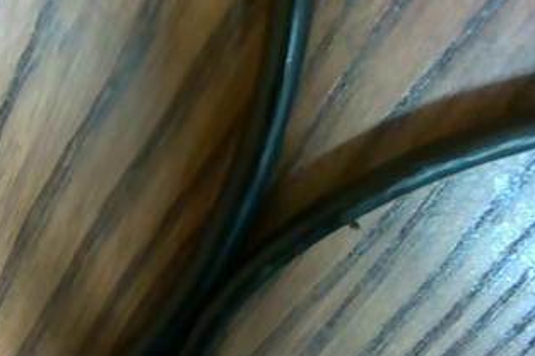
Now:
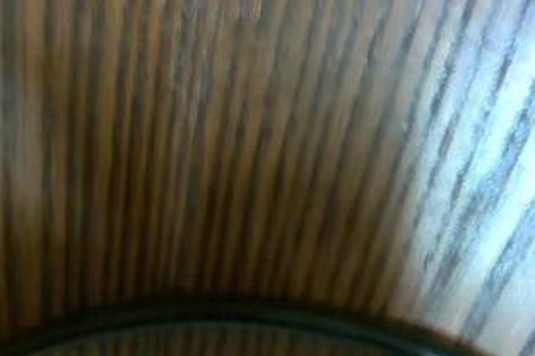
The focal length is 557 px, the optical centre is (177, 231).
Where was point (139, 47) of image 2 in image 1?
out of view
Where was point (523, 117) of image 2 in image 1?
out of view
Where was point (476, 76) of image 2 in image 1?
out of view
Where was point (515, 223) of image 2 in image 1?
out of view
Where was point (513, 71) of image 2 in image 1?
out of view
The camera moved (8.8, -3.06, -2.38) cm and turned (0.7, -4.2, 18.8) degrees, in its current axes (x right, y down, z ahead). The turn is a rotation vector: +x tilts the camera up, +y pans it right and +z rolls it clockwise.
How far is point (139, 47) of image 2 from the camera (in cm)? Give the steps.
Match in image 1: out of view, so can't triangulate
Estimated depth ≈ 6.8 cm
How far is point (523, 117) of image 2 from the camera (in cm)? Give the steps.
Match in image 1: out of view, so can't triangulate
Estimated depth ≈ 7.0 cm
